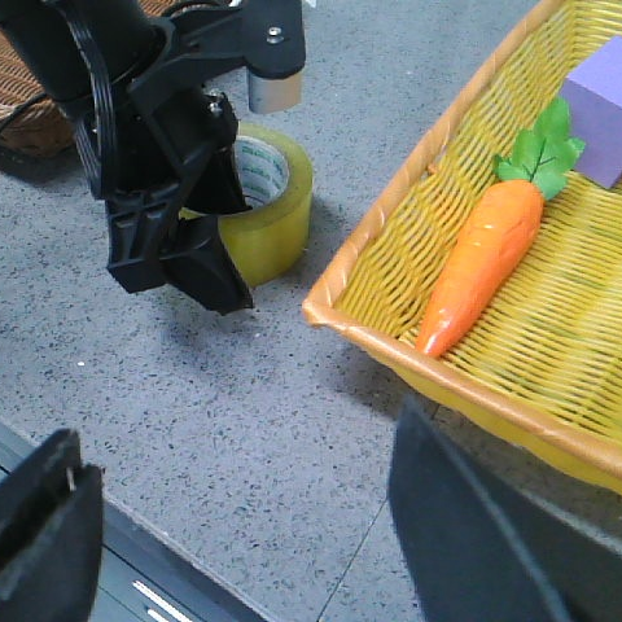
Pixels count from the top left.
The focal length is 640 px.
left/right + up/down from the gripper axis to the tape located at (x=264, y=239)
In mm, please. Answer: Right: 17 mm and down: 28 mm.
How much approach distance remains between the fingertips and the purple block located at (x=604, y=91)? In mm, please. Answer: Approx. 314 mm.
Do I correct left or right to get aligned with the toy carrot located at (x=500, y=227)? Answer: Right.
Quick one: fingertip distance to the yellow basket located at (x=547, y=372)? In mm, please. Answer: Approx. 278 mm.
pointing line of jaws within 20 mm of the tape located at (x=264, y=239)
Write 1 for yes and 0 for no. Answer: 0
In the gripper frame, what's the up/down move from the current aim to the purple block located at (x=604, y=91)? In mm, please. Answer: Up: 50 mm.
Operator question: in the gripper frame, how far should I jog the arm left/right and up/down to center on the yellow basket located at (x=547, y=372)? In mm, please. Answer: Right: 164 mm and down: 86 mm.
